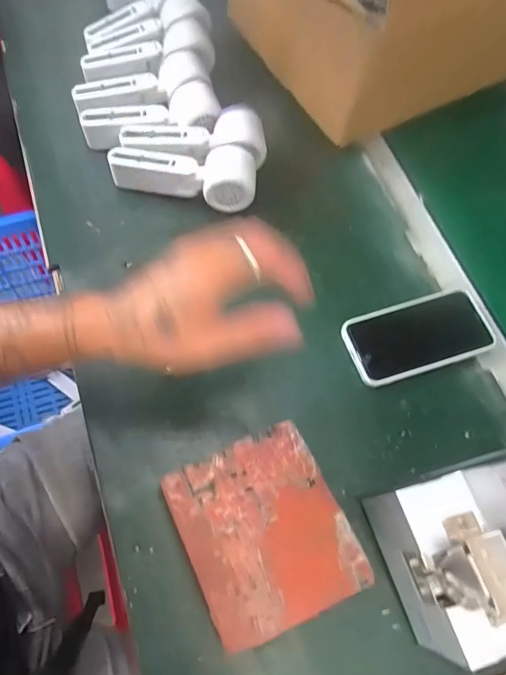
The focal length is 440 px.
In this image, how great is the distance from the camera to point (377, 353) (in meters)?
0.475

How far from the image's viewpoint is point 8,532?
0.482m

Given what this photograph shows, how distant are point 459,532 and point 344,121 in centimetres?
49.0

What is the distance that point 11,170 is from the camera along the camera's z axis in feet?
4.004

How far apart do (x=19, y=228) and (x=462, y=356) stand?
84.7cm

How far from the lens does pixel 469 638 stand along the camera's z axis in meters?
0.316

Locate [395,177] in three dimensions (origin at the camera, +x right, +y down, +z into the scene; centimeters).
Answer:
(16.5, -18.9, 57.3)

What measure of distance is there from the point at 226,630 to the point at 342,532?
11.9cm

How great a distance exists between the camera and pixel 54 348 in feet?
1.052

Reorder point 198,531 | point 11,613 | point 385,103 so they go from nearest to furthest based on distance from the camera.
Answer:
point 198,531 < point 11,613 < point 385,103

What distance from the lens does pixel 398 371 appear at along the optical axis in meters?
0.467

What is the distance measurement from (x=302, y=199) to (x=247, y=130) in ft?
0.334

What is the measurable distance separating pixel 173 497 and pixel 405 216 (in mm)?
413

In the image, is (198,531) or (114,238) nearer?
(198,531)

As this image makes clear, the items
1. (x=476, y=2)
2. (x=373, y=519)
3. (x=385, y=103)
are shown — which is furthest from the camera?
(x=385, y=103)

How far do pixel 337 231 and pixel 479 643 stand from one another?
1.318 feet

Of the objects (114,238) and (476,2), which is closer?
(476,2)

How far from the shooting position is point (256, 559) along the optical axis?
344 mm

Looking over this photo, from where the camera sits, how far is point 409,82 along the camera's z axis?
565mm

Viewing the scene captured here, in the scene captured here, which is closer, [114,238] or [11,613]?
[11,613]

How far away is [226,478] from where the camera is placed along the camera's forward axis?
36.6 centimetres

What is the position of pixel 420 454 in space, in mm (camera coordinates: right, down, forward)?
(157, 114, 442)

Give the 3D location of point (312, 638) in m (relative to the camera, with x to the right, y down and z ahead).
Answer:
(0.049, 0.256, 0.366)
